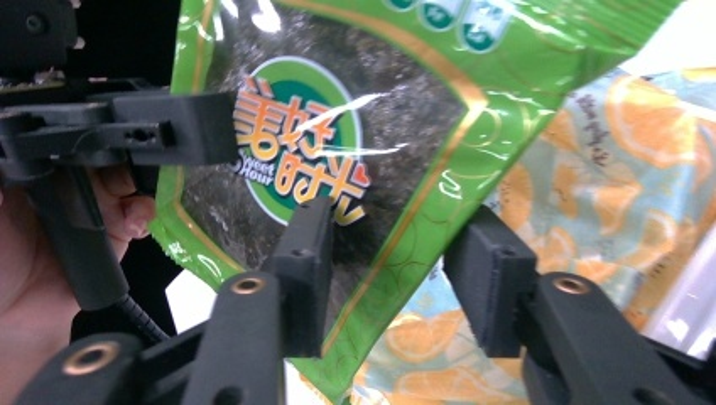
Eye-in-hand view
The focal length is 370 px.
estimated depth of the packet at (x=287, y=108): 11.9cm
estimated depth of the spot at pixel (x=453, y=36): 9.7cm
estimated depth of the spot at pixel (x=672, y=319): 13.8cm
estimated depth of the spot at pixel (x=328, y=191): 11.5cm
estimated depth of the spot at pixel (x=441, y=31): 9.8cm
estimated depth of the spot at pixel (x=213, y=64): 12.7cm
